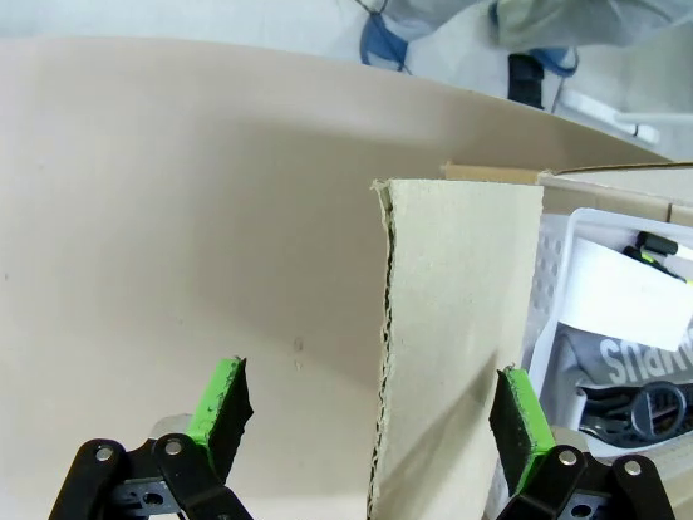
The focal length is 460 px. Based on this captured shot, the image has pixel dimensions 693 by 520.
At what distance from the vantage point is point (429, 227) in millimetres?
114

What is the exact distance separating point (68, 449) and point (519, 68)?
4.286 feet

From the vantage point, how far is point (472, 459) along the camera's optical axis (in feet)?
0.534

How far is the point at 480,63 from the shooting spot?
1137mm

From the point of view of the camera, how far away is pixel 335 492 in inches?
12.25

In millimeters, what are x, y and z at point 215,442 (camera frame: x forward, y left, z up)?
(111, 35, -48)

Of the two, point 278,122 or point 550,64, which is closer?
point 278,122

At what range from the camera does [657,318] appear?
0.248 meters

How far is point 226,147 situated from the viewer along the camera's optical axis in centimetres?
24.5

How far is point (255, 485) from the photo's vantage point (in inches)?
11.62

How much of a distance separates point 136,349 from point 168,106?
147 mm

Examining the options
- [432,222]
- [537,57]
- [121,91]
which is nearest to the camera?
[432,222]

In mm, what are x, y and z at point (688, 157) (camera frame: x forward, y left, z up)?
(1389, -1337, 400)

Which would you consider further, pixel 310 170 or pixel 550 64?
pixel 550 64

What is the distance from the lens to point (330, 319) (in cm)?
28.0

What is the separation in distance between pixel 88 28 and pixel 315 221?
3.440ft

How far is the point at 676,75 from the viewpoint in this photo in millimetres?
1312

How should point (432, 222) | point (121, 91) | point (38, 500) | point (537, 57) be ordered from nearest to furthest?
point (432, 222), point (121, 91), point (38, 500), point (537, 57)

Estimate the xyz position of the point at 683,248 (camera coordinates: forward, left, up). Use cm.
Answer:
(32.0, -29.4, 1.1)

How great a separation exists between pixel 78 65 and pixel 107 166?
2.52 inches

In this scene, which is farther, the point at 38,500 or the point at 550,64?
the point at 550,64

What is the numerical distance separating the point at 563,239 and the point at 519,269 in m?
0.081

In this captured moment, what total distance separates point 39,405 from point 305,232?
0.217m
